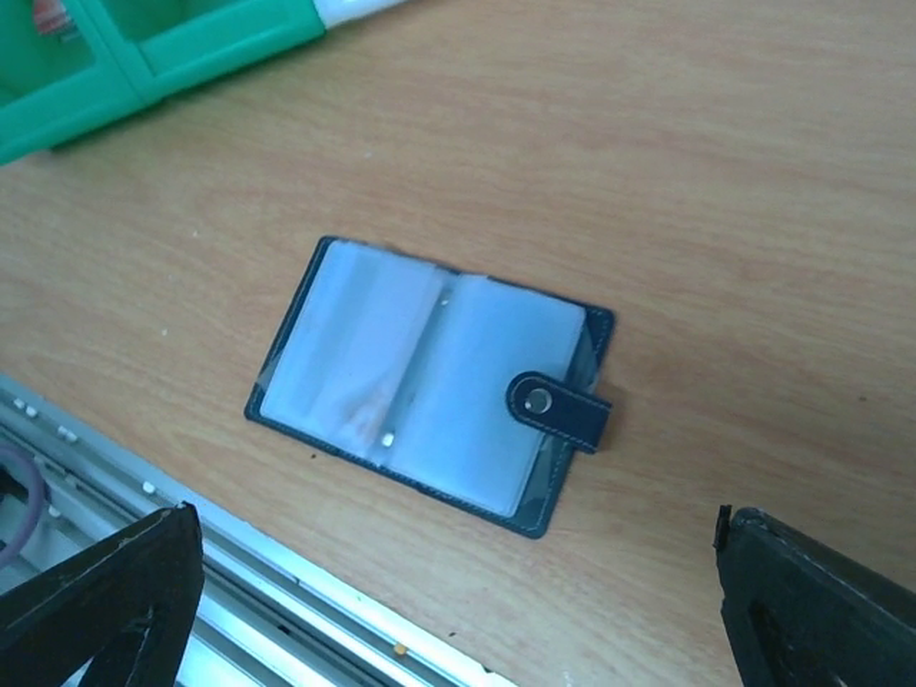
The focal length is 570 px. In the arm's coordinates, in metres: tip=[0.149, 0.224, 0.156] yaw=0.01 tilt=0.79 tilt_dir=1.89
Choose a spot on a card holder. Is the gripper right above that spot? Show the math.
Card holder: at (430, 387)
Spot straight below the gripper: (564, 520)
Offset right in the image ≈ -0.055 m
Offset up in the image ≈ 0.058 m
Image right, in the arm's axes = (cos(yaw), sin(yaw)) = (cos(0.01), sin(0.01)) = (1.000, 0.010)
Image up, in the arm's axes = (-sin(yaw), cos(yaw)) = (-0.010, 1.000)
Move = offset right * image right + offset up * image up = -0.055 * (1.000, 0.010) + 0.058 * (-0.010, 1.000) = (-0.056, 0.057) m
New position = tip + move = (0.149, 0.224) + (-0.056, 0.057) = (0.093, 0.281) m
Length of the move = sqrt((-0.056)^2 + 0.057^2) = 0.080 m
Lined up (within 0.02 m)? 0.080 >= 0.02, so no
